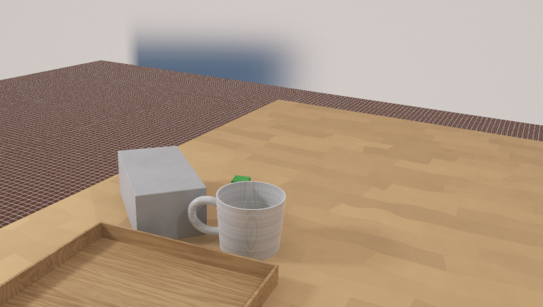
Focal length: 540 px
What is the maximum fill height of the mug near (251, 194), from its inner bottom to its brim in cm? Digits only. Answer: 5.8
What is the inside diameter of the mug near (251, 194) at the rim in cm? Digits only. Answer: 7.7
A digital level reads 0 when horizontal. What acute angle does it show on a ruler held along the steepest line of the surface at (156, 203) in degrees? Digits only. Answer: 90
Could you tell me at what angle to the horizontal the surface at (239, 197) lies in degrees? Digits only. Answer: 86
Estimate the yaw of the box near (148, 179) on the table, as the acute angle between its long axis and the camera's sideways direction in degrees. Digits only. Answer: 68
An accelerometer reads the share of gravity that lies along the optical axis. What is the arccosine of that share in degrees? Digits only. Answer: 70
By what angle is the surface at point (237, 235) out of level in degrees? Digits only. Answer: 86
